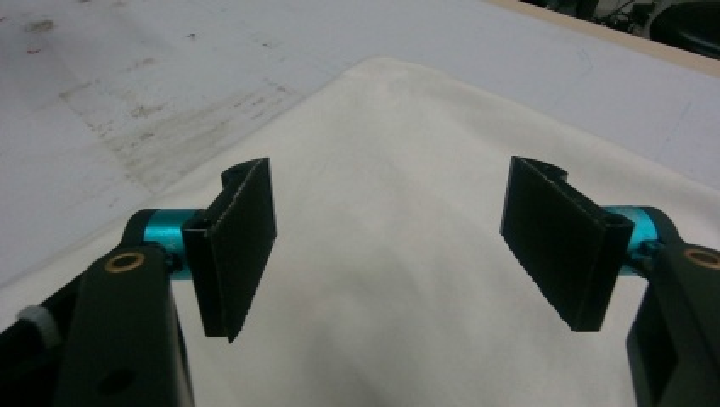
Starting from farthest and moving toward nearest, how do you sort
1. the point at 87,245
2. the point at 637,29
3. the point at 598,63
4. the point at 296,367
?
the point at 637,29 > the point at 598,63 > the point at 87,245 > the point at 296,367

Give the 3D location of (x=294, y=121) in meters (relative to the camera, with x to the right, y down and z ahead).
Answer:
(-0.044, -0.056, 0.252)

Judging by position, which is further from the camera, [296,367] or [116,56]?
[116,56]

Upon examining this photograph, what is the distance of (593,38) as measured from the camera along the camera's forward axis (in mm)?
328

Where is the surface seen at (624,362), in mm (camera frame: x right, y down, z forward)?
(109, 66, 151)

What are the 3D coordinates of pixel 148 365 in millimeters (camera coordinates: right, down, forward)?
(-27, 21, 47)

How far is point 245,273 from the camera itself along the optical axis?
3.44 inches

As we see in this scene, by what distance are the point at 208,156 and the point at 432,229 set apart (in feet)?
0.48

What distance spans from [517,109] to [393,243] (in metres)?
0.15

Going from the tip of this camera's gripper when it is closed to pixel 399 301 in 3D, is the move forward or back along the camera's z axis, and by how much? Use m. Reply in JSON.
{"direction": "forward", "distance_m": 0.054}

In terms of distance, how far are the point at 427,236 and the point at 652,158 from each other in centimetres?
16.1

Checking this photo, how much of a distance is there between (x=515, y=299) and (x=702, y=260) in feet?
0.34

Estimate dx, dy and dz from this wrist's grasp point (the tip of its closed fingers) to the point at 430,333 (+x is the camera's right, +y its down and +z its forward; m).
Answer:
(0.021, 0.049, 0.044)

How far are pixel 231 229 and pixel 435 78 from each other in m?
0.23

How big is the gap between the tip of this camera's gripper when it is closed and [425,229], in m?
0.08

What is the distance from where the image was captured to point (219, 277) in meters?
0.07

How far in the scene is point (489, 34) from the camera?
0.34 metres

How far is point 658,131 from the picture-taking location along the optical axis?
0.803ft

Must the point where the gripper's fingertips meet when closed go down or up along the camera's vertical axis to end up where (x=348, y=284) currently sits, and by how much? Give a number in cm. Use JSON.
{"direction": "down", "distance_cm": 3.1}

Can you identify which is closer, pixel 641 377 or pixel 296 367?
pixel 641 377

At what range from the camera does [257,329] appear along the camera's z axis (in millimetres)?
160

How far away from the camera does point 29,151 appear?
0.788 ft

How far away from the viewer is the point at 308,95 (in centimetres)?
27.6

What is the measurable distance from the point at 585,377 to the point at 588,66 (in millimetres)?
254

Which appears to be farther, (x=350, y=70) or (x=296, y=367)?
(x=350, y=70)

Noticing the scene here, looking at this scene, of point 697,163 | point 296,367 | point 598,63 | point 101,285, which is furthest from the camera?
point 598,63

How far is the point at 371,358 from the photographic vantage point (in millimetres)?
151
